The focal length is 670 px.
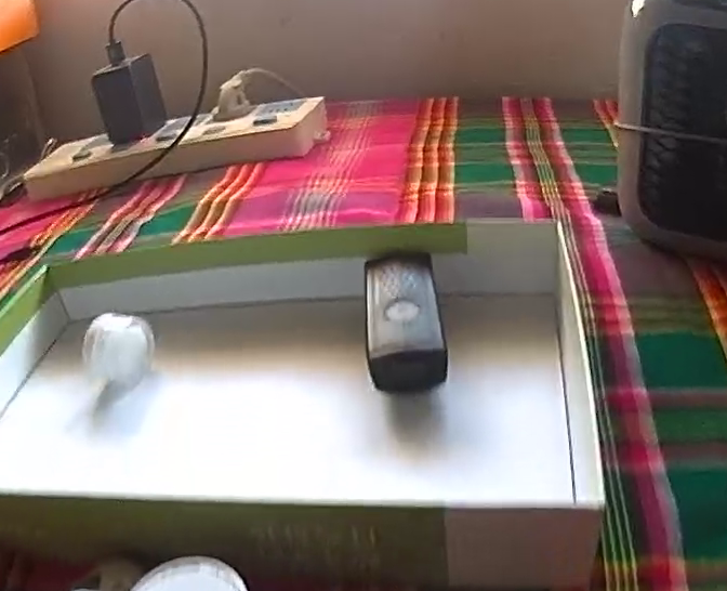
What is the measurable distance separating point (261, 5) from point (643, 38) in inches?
16.97

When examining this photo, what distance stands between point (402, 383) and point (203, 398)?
0.259 feet

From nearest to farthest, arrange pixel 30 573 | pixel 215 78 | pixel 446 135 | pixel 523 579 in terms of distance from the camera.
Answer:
pixel 523 579
pixel 30 573
pixel 446 135
pixel 215 78

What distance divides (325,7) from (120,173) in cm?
24.0

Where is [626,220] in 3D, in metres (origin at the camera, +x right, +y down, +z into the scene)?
(0.126, -0.042, 0.309)

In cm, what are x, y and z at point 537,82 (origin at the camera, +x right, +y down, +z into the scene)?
(14.8, -19.8, 56.8)

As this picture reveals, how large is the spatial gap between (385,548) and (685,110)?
0.732 ft

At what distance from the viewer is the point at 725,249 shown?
0.277 meters

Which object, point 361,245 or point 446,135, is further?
point 446,135

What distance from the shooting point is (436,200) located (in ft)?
1.224

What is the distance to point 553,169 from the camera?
0.407 m

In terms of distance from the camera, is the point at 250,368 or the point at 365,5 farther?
the point at 365,5

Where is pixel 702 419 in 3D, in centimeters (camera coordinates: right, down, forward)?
(11.6, 3.8, 20.4)

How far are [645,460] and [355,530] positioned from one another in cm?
10.0

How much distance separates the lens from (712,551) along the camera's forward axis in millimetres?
159

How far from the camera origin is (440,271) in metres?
0.275

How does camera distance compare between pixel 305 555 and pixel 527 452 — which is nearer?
pixel 305 555

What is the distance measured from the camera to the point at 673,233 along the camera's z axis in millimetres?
287

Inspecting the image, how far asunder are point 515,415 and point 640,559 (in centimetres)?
6.7

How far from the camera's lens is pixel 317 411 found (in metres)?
0.231

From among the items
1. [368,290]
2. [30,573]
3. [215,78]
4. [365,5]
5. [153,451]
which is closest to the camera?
[30,573]

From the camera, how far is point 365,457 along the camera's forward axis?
0.209 metres

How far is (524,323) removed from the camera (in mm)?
258
